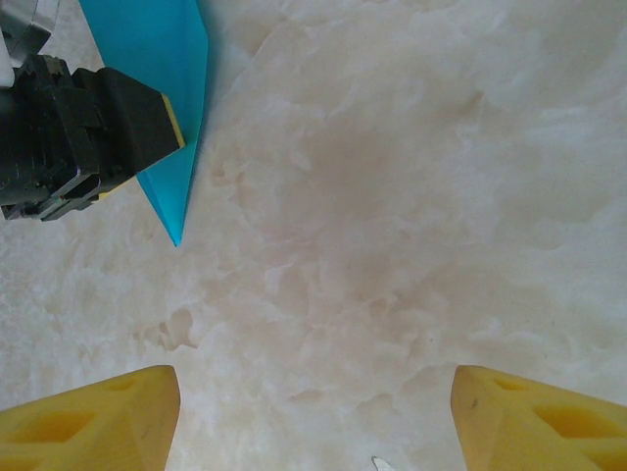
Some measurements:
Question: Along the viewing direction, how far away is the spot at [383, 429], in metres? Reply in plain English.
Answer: The camera sees the spot at [383, 429] at a depth of 0.164 metres.

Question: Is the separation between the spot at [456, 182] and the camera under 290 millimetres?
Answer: Yes.

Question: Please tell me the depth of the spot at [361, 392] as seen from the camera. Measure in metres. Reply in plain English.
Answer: In this image, the depth of the spot at [361, 392] is roughly 0.172 metres.

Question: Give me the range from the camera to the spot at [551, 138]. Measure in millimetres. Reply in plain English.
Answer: The spot at [551, 138] is at a depth of 135 millimetres.

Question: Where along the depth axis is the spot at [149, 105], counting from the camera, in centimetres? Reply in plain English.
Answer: The z-distance from the camera to the spot at [149, 105] is 22.2 centimetres.

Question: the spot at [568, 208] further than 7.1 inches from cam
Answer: No.

